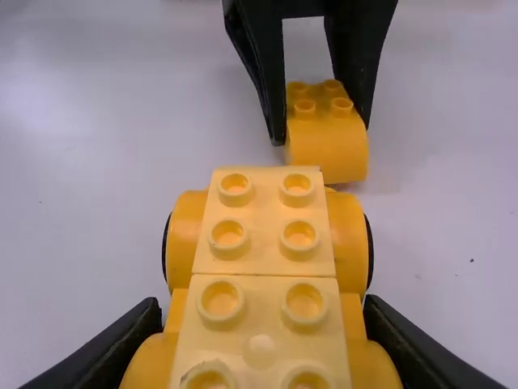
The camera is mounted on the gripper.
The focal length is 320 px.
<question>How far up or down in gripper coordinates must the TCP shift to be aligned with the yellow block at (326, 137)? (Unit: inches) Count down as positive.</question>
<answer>-1.5</answer>
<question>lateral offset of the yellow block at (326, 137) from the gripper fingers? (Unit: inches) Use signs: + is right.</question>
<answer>+1.0</answer>
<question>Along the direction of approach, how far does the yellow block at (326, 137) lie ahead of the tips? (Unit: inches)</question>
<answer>2.3</answer>
